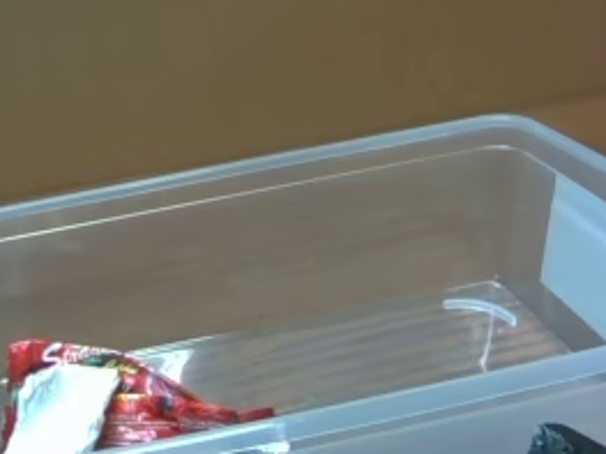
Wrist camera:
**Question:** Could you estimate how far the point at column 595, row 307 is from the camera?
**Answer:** About 36.5cm from the camera.

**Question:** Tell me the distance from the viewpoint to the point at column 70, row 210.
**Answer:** 37.2cm from the camera.

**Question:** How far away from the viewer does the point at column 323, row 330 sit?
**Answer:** Depth: 42.5cm.

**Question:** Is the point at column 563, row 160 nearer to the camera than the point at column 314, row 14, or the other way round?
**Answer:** The point at column 563, row 160.

